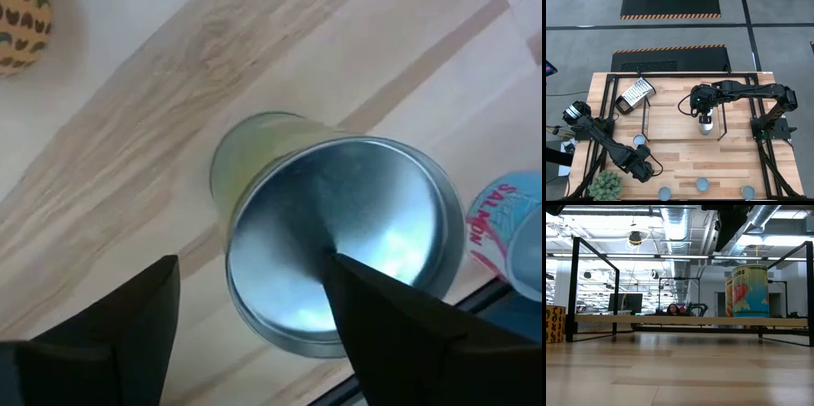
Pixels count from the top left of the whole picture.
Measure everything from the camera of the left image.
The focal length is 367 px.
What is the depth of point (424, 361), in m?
0.063
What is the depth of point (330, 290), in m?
0.104
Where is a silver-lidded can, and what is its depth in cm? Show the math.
Pixel: (340, 243)
Opposite edges: (298, 354), (356, 135)
Span in the image = sqrt((356 - 298)^2 + (354 - 135)^2) = 227 px
Real span: about 7.1 cm
Depth = focal length * real span / span in the image = 367 * 7.1 / 227 = 11.5 cm
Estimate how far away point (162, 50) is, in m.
0.168
